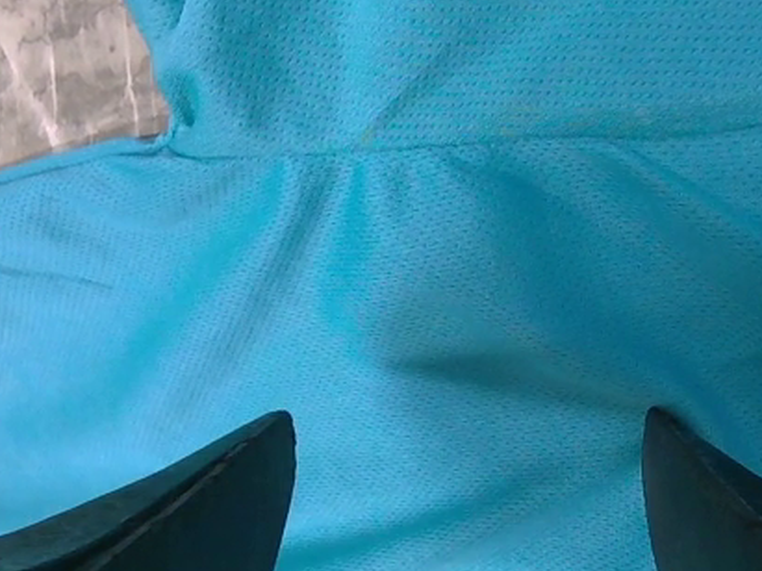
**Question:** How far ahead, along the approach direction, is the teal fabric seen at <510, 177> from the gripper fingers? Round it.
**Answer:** 0.03 m.

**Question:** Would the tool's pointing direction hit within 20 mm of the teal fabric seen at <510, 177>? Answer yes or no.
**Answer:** No.

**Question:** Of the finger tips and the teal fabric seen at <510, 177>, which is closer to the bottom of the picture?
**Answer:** The finger tips.

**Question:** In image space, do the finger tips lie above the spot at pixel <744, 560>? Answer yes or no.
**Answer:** Yes.

